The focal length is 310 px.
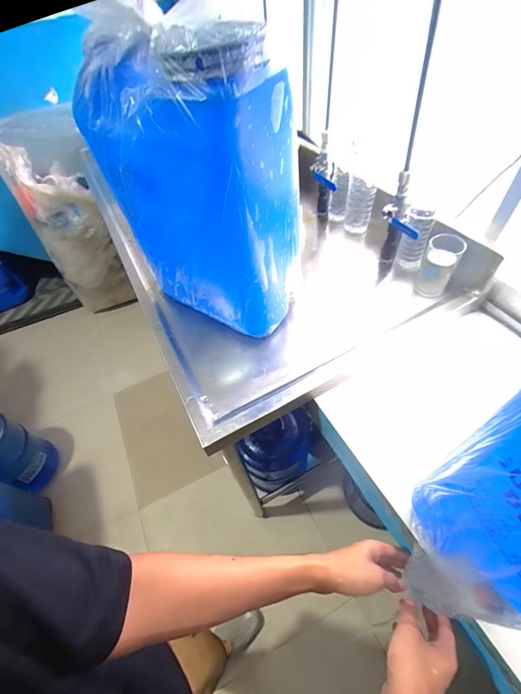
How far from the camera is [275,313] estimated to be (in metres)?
0.581

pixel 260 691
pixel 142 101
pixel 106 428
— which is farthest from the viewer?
pixel 106 428

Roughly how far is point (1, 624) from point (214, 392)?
375 mm

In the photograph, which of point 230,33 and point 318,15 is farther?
point 318,15

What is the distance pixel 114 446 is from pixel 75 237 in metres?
1.275

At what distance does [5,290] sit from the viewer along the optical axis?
185.1 cm

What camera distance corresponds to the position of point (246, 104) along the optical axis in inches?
12.89

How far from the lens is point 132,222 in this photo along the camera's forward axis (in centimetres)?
54.8

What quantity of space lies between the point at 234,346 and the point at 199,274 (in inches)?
6.12

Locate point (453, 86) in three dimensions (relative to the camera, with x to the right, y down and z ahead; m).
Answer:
(0.286, -0.386, 0.464)

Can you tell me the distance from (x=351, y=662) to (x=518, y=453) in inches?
42.83

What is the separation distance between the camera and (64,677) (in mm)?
245

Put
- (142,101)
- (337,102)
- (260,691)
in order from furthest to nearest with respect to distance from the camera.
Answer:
1. (260,691)
2. (337,102)
3. (142,101)

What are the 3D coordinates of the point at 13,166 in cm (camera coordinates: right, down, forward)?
(-100.0, -73.0, 126.6)

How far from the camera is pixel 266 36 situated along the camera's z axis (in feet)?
1.011

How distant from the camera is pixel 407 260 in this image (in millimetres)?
661

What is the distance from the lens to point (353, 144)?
69.0cm

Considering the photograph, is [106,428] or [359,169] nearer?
[359,169]

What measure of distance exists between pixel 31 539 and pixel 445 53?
0.743 m

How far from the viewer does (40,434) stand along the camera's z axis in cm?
142.4

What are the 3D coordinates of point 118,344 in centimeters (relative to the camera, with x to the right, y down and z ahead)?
(-88.3, -1.6, 193.9)

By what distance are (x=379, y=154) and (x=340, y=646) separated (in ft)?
4.463
